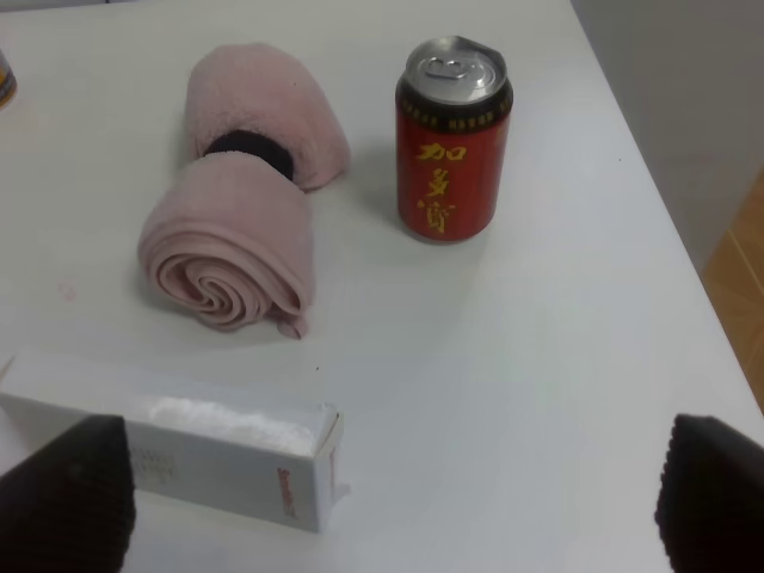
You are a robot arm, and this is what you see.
What's the length of the vector from the toothpaste box seen at (251, 453) to the red can seen at (455, 88)? Reply in plain English. Looks like 8.2in.
Please check if the red can seen at (455, 88)'s width goes beyond 5.8in. No.
Can u tell how long the red can seen at (455, 88) is
Reply in plain English. It measures roughly 4.7in.
